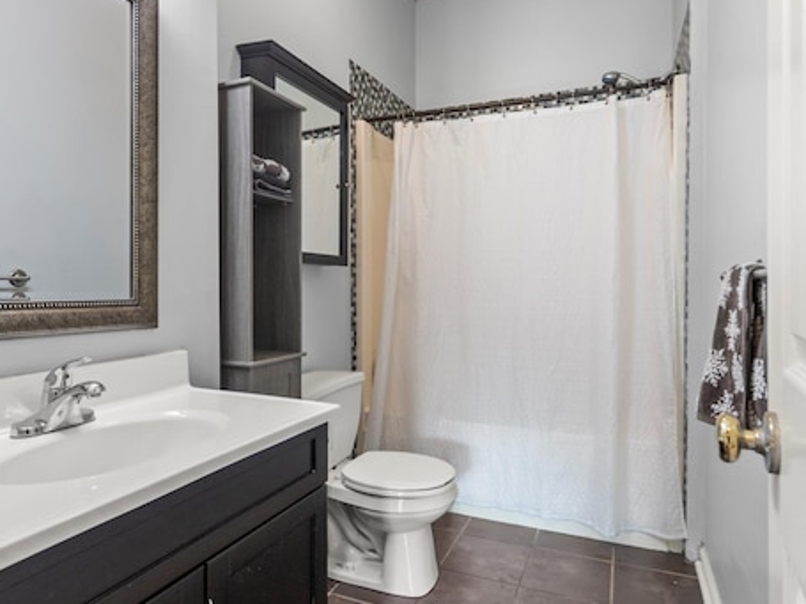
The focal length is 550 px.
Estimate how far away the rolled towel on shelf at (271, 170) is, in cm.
177.4
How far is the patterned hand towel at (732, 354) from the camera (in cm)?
103.3
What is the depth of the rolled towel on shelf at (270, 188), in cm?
177.2
